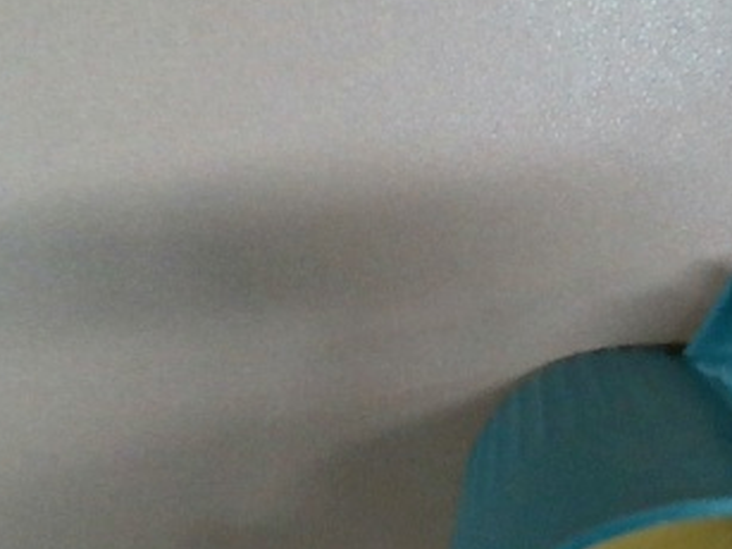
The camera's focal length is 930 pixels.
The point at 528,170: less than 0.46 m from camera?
yes
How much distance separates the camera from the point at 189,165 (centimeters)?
About 20.7 cm from the camera.
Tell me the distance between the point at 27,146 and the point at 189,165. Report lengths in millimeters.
Around 35 mm, point to point.
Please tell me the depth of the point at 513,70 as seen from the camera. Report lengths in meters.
Looks like 0.193 m.
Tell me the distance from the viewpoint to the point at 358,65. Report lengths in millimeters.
About 198 mm.
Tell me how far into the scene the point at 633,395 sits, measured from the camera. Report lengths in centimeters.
Close to 16.6 cm.
